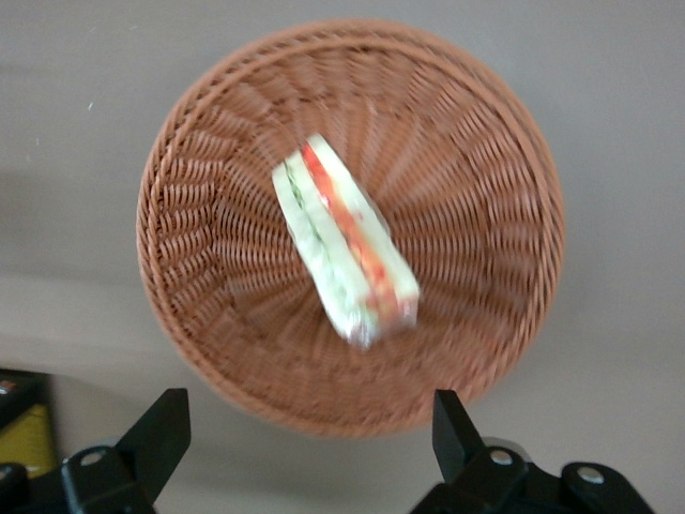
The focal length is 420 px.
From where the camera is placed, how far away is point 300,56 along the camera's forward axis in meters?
0.259

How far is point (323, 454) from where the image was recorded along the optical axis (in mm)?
401

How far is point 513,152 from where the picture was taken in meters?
0.269

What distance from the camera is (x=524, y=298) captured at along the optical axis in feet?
0.960

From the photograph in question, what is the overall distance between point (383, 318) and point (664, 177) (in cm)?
25.7

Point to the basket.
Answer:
(482, 161)

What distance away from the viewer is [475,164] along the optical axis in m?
0.301

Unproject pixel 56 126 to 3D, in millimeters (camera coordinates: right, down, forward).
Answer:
(-232, -109, 331)

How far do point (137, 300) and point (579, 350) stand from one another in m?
0.388

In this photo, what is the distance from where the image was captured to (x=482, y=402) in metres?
0.373

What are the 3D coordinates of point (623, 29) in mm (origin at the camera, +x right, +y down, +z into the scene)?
(192, -161, 285)

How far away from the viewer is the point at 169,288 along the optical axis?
12.04 inches

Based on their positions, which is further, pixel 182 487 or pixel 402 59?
pixel 182 487

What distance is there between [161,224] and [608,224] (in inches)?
13.27

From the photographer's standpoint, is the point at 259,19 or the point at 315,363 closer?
the point at 259,19

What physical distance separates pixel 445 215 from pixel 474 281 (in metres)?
0.058

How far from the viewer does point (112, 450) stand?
0.354 feet

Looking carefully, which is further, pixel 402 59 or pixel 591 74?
pixel 591 74
